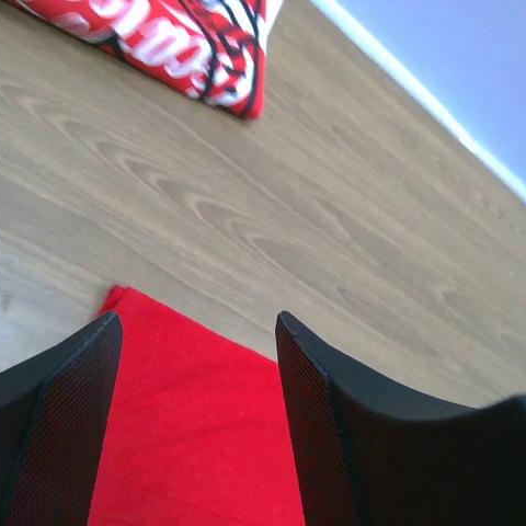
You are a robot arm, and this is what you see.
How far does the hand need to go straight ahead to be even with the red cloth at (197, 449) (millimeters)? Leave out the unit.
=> 10
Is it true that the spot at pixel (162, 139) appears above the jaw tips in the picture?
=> yes
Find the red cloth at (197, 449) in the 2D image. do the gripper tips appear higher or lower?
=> higher
